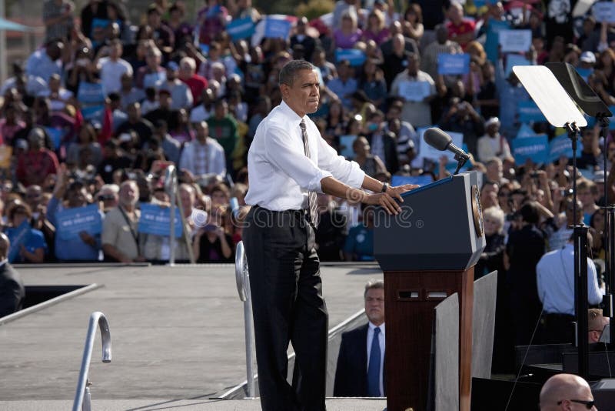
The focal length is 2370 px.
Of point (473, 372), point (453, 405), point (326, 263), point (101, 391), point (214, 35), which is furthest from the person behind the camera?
point (214, 35)

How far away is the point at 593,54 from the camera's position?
115 feet

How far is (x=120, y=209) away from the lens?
27922 millimetres

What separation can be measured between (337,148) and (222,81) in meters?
5.48

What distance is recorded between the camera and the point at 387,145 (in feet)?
109

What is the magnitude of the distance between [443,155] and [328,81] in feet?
19.9

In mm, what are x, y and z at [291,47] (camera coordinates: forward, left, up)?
(39469, 263, 2632)

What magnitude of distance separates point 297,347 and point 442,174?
60.4ft

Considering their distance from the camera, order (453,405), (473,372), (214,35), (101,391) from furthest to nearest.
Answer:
(214,35) > (101,391) > (473,372) > (453,405)

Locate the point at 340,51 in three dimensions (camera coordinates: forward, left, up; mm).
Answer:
(37156, -525, 2418)

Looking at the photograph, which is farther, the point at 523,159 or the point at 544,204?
the point at 523,159

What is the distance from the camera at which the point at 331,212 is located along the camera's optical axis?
28031 mm

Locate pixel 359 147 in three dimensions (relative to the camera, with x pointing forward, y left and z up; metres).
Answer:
(31.53, -0.69, 0.77)

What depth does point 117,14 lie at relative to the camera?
43.0m

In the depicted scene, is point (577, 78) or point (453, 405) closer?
point (453, 405)

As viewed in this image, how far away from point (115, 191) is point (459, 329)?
19.1 meters

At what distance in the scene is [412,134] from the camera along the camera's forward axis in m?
33.8

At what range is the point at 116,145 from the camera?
34375 mm

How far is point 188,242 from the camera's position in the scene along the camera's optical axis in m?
27.0

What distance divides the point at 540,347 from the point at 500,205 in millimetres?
12491

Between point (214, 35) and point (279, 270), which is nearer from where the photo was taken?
point (279, 270)

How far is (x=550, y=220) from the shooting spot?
2450cm

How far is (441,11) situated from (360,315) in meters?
21.0
